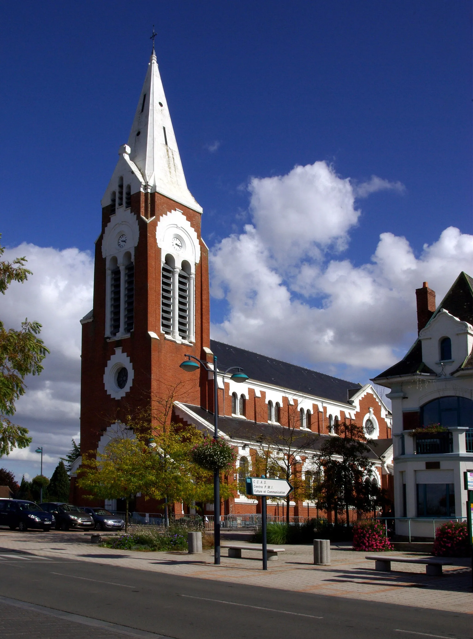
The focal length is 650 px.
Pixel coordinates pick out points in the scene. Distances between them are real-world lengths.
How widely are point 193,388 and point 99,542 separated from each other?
17.1 m

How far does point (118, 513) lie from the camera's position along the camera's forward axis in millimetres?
38312

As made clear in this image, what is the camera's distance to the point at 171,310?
4259cm

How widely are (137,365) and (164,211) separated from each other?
424 inches

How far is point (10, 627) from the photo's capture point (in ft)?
30.6

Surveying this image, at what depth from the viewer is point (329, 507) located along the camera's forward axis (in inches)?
1244

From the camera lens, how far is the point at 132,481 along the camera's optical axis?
26.8 meters

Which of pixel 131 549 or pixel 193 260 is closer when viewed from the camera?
pixel 131 549

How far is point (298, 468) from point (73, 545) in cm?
2293

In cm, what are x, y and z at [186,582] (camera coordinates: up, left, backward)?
(-635, 120, -1570)

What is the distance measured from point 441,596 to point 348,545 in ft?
46.2

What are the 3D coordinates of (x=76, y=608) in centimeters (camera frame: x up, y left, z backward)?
(-496, 276, -1115)

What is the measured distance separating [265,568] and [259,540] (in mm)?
10963

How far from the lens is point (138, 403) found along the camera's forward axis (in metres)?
39.6

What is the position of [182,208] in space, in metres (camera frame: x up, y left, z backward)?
(7.72, 3.79, -45.19)

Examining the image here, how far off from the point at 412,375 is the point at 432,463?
414 centimetres

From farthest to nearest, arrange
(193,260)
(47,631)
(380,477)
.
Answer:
(380,477) → (193,260) → (47,631)

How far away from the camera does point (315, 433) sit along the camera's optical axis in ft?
181

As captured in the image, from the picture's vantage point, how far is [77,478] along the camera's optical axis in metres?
41.4

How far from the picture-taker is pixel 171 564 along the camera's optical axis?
19703mm

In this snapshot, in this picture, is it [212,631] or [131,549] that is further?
[131,549]

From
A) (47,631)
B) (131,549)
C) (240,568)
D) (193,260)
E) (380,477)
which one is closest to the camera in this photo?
(47,631)

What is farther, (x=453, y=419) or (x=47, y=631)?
(x=453, y=419)
